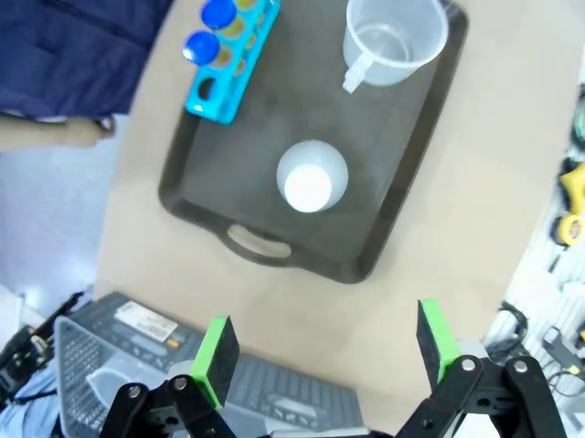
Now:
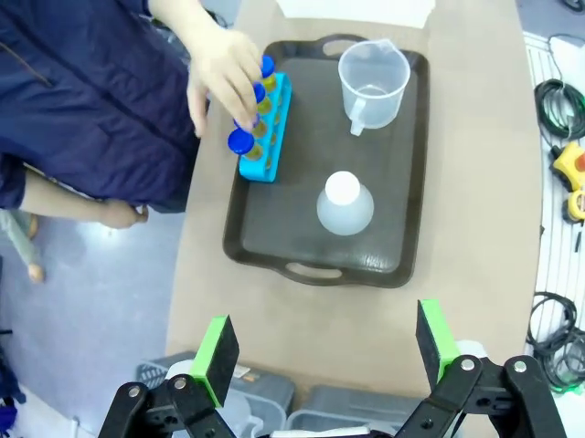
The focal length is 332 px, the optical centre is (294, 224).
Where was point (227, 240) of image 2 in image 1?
[163, 186]
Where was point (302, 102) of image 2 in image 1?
[290, 25]
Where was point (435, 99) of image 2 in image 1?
[461, 69]
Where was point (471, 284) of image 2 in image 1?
[431, 295]
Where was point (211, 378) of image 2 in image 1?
on the gripper
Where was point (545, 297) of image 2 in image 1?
[501, 307]
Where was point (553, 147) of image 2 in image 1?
[569, 158]
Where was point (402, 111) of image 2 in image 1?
[417, 73]
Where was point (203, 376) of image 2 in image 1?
on the gripper
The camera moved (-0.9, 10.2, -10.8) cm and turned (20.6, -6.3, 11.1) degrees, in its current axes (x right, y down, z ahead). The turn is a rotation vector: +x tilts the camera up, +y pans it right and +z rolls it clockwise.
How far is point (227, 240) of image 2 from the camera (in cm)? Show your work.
In image 1: (163, 186)
Lens distortion: too large to triangulate
Depth by eye ≈ 50.2 cm
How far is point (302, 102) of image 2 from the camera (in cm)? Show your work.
In image 1: (290, 25)
Lens distortion: too large to triangulate
Depth by eye ≈ 53.4 cm
